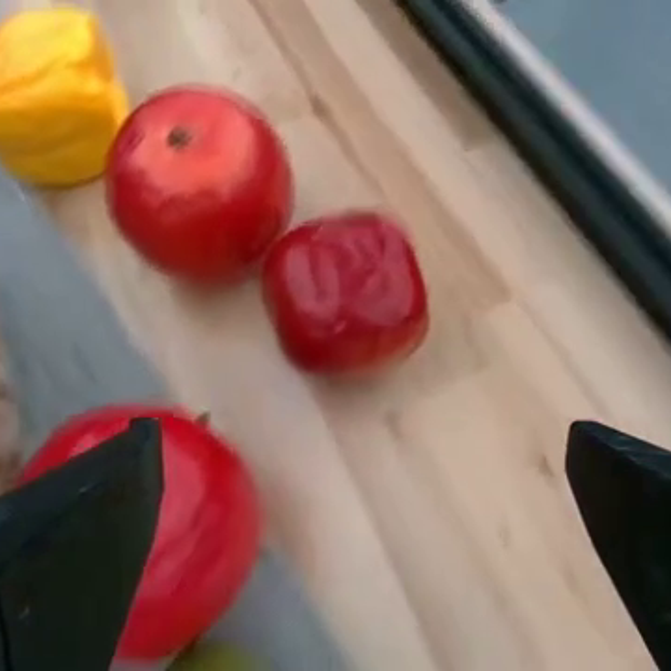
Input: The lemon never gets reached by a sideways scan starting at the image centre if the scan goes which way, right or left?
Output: Right
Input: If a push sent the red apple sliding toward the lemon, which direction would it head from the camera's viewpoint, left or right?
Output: Left
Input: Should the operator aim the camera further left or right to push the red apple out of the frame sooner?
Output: Right
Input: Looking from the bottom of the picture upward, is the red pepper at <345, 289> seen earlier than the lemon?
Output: Yes
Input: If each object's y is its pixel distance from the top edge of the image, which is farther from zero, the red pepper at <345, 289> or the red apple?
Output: The red pepper
